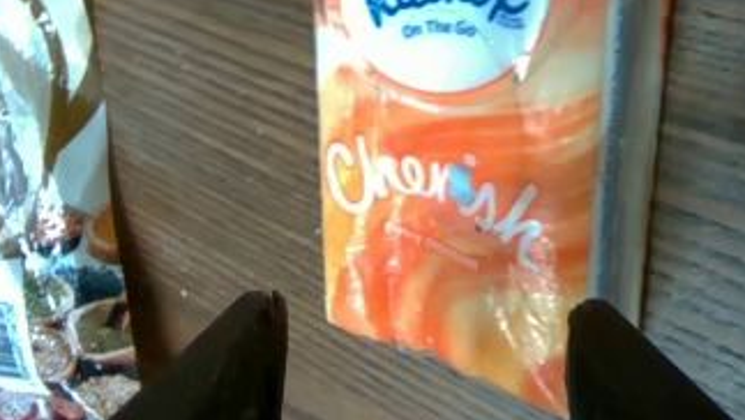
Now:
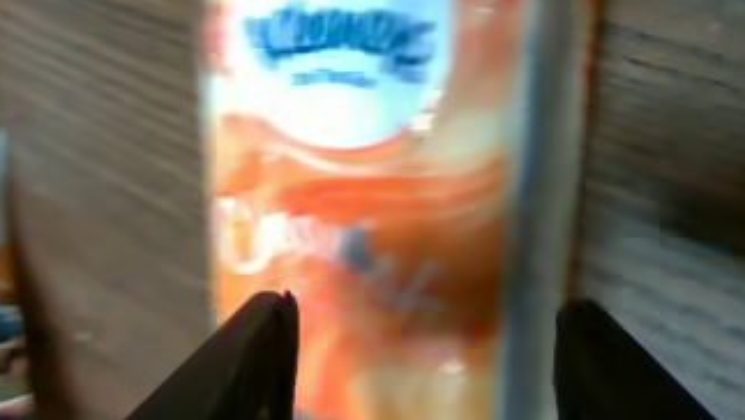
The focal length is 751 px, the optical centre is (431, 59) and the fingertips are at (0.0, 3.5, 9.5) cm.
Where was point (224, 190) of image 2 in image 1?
[336, 137]
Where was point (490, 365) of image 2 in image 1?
[582, 287]
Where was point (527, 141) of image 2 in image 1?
[616, 80]
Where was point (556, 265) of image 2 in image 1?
[637, 203]
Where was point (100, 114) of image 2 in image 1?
[201, 84]
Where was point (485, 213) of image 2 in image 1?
[579, 145]
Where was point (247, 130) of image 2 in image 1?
[358, 80]
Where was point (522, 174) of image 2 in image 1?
[613, 109]
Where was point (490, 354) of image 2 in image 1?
[582, 276]
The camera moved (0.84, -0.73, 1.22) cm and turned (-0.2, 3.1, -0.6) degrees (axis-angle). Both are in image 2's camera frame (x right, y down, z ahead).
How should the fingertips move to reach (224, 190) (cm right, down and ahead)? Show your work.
In image 1: (336, 137)
Lens distortion: small
Corrected for the turn = (336, 137) rotated by (0.2, -3.1, 0.6) degrees = (294, 134)
Parallax in x = 294 − 224 = 70 px
Pixels from centre = 294 − 431 = -137 px
Depth = (focal length × move right − pixels from centre × move ahead) / parallax = (751 × 0.84 − (-137) × 1.22) / 70 = (630.84 − (-167.14)) / 70 = 797.98 / 70 = 11.4 cm
Right of the camera = (x − centre x) × depth / focal length = (224 − 431) × 11.4 / 751 = -3.1 cm
Down from the camera = (y − centre y) × depth / focal length = (190 − 59) × 11.4 / 751 = 2.0 cm
Offset = (right, down, depth) − fingertips = (-3.1, 2.0, 11.4) − (0.0, 3.5, 9.5) = (-3.1, -1.5, 1.9) cm
Between the fingers? no
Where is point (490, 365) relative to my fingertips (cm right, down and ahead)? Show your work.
In image 1: (582, 287)
Lens distortion: small
Corrected for the turn = (582, 287) rotated by (0.2, -3.1, 0.6) degrees = (538, 283)
Parallax in y = 283 − 365 = -82 px
Pixels from centre = 283 − 59 = 224 px
Depth = (focal length × move down − pixels from centre × move ahead) / parallax = (751 × (-0.73) − 224 × 1.22) / (-82) = (-548.23 − 273.28) / (-82) = -821.51 / (-82) = 10.0 cm
Right of the camera = (x − centre x) × depth / focal length = (490 − 431) × 10.0 / 751 = 0.8 cm
Down from the camera = (y − centre y) × depth / focal length = (365 − 59) × 10.0 / 751 = 4.1 cm
Offset = (right, down, depth) − fingertips = (0.8, 4.1, 10.0) − (0.0, 3.5, 9.5) = (0.8, 0.6, 0.5) cm
Between the fingers? yes
